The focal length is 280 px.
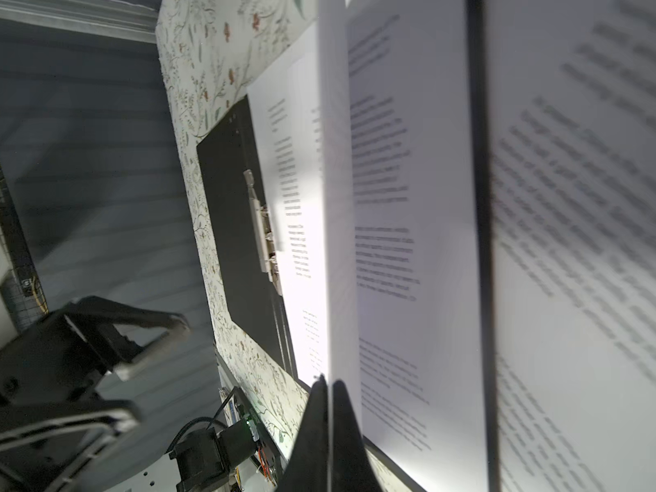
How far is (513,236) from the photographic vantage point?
0.114 m

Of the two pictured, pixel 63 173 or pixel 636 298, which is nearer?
pixel 636 298

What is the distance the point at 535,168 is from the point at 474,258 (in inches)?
1.69

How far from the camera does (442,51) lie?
0.395 ft

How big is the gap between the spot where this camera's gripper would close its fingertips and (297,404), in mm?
300

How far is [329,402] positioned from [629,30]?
13.3 centimetres

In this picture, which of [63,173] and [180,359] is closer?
[63,173]

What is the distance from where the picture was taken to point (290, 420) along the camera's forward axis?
1.287 ft

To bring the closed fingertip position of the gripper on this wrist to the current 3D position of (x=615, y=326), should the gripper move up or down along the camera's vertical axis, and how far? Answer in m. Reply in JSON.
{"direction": "up", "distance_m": 0.023}

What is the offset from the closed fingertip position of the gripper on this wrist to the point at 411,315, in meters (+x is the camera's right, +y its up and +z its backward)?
(0.050, 0.009, -0.072)

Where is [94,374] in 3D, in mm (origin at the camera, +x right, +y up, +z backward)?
(-179, -92, -216)

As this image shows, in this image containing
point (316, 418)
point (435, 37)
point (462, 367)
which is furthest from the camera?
point (462, 367)

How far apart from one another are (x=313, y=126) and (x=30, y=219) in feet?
2.169

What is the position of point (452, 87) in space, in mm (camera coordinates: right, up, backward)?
(55, 65, -120)

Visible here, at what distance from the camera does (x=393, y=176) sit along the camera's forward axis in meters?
0.157

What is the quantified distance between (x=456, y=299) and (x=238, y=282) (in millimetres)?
374

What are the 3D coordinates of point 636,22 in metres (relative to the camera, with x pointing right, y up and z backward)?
(0.088, 0.059, -0.076)

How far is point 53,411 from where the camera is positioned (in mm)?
135

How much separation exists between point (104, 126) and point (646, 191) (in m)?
0.795

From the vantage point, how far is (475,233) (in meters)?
0.126

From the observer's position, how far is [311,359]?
0.291 meters

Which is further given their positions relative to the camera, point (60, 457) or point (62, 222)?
point (62, 222)

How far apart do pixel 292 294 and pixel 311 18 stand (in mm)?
223

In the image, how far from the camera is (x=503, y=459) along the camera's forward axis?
0.139 metres

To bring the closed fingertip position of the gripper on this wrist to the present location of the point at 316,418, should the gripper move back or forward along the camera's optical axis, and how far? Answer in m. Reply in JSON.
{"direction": "back", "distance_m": 0.019}

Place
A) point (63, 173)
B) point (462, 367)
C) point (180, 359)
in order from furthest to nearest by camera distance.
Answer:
1. point (180, 359)
2. point (63, 173)
3. point (462, 367)

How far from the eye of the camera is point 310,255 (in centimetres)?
24.9
